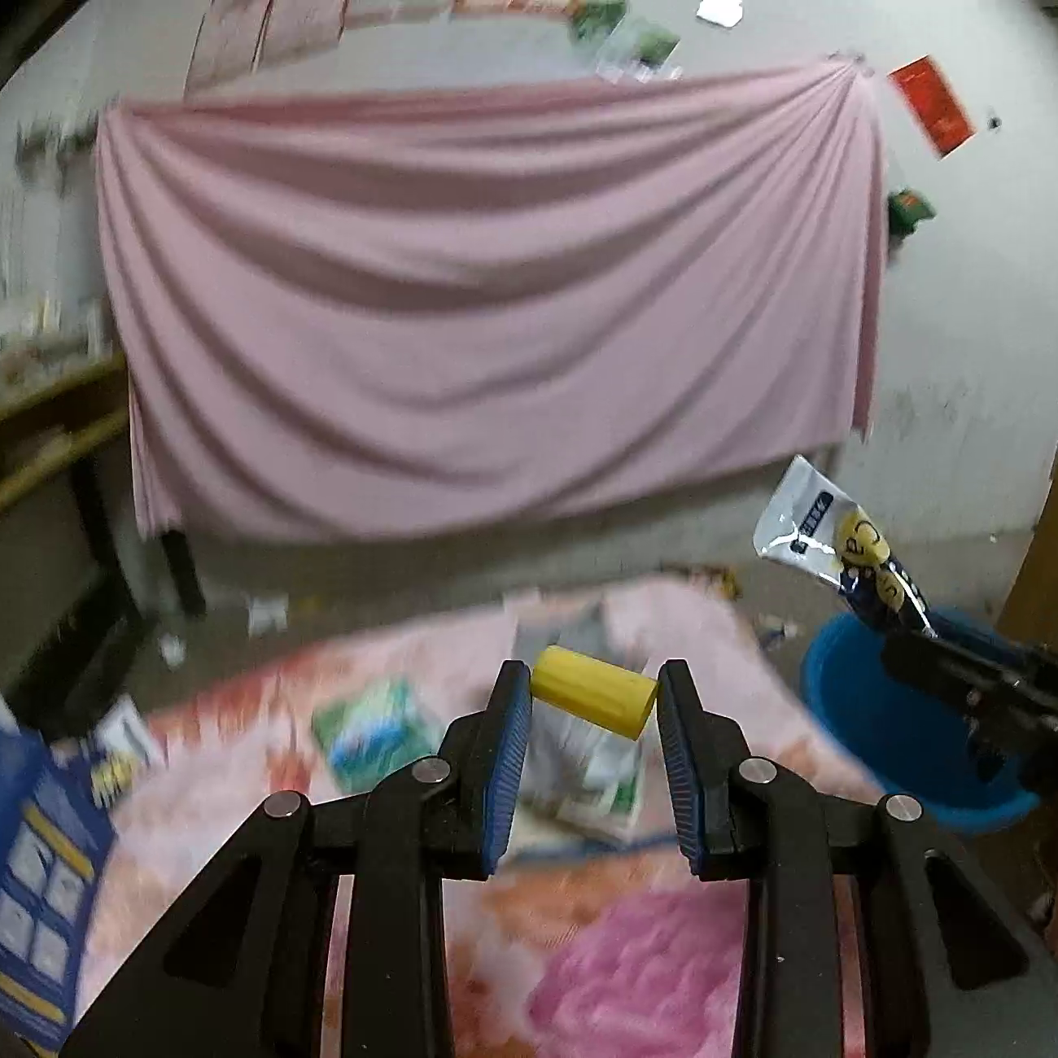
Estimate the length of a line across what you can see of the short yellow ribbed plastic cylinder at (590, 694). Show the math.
Physical span ≈ 1.5 cm
Endpoints: (581, 719), (603, 661)
Span in the image = √((603 - 581)² + (719 - 661)²) = 62 px
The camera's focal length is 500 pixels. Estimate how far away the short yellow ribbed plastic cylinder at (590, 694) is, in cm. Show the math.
Depth = focal length · physical span / span in the image = 500 · 1.5 / 62 = 12.1 cm
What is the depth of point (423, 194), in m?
0.75
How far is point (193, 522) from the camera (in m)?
0.88
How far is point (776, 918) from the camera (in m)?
0.04
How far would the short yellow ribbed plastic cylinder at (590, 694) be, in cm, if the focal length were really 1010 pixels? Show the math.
Depth = focal length · physical span / span in the image = 1010 · 1.5 / 62 = 24.4 cm
